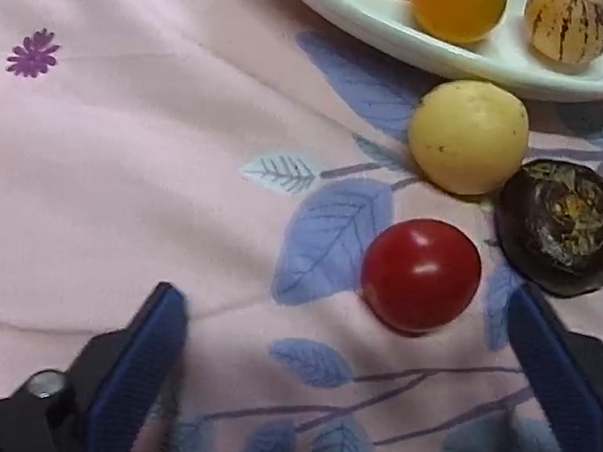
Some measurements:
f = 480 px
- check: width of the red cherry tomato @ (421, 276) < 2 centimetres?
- nope
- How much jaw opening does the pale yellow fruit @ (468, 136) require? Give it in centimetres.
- 3.6 centimetres
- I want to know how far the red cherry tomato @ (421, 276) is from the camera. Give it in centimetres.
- 11.6 centimetres
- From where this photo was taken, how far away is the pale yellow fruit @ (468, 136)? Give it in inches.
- 5.5 inches
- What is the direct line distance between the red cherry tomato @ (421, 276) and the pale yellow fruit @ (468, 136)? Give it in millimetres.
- 46 millimetres
